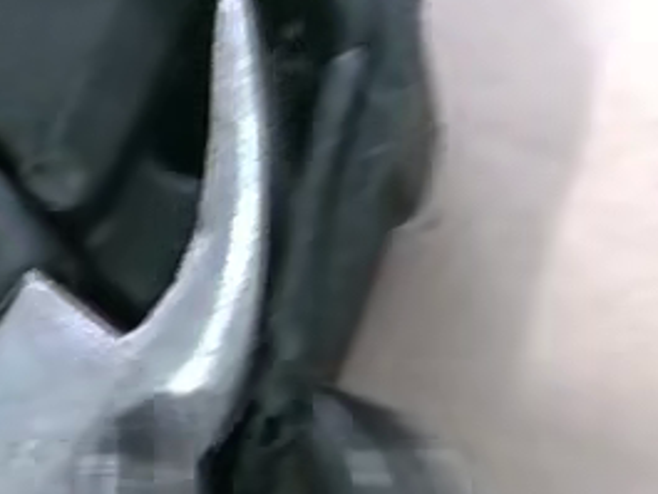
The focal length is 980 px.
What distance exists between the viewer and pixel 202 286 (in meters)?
0.095

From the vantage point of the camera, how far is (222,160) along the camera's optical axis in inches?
3.89

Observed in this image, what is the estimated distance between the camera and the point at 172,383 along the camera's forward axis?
92 millimetres

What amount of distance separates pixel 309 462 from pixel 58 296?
0.034 meters

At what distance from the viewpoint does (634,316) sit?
0.106 m

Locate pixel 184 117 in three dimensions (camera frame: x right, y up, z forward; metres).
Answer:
(-0.017, 0.015, 0.112)

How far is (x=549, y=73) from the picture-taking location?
0.115 meters

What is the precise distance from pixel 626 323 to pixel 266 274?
0.038 meters

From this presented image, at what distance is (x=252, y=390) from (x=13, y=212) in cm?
3.7

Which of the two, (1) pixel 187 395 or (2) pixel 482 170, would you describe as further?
(2) pixel 482 170

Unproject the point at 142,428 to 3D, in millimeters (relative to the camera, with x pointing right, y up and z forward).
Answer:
(-17, -17, 87)

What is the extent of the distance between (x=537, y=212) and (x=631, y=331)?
0.052 ft

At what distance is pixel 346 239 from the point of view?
94mm

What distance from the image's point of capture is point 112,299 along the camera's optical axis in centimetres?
10.6

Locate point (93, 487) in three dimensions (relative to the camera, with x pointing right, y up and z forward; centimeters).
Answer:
(-1.9, -1.9, 7.6)

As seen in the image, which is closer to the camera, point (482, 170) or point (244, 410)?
point (244, 410)

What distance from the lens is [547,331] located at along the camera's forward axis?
10.8 cm

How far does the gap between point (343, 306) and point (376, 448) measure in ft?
0.050

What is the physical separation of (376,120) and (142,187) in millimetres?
29

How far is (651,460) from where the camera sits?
0.102 metres
